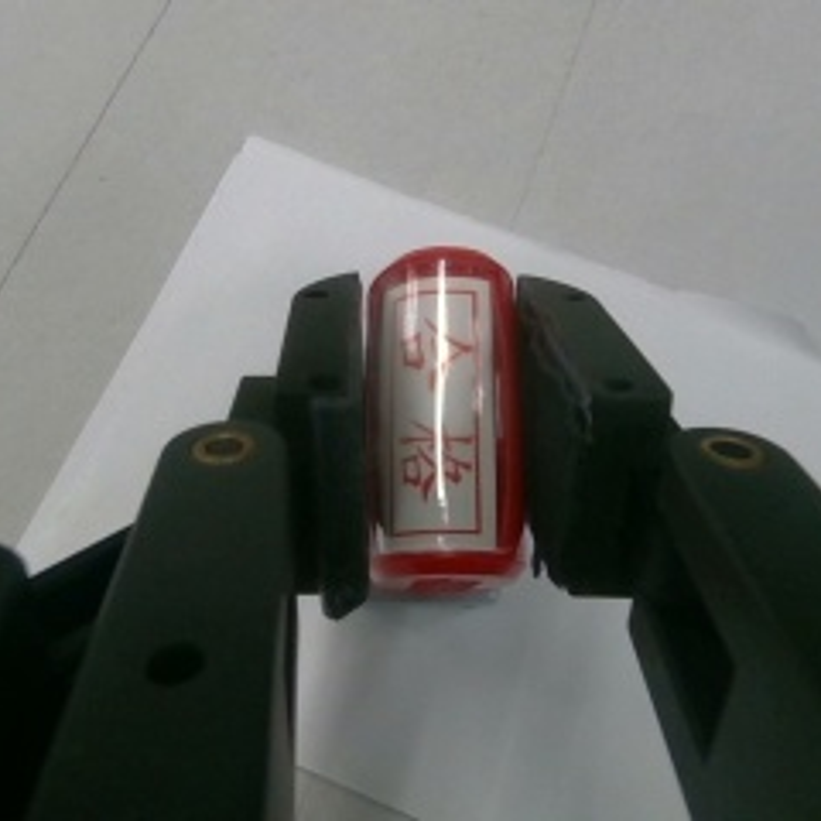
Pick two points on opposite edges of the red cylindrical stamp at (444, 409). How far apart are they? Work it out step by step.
Actual span ≈ 4.9 cm
Edge pixels: (444, 248), (444, 590)
Apparent span = 590 - 248 = 342 px
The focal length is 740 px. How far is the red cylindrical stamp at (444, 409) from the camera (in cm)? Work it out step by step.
Depth = focal length * actual span / apparent span = 740 * 4.9 / 342 = 10.6 cm
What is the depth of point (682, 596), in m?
0.078
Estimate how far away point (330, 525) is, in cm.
8.9
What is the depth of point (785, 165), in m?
0.162
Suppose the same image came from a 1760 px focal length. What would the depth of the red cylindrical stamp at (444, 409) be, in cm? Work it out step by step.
Depth = focal length * actual span / apparent span = 1760 * 4.9 / 342 = 25.2 cm
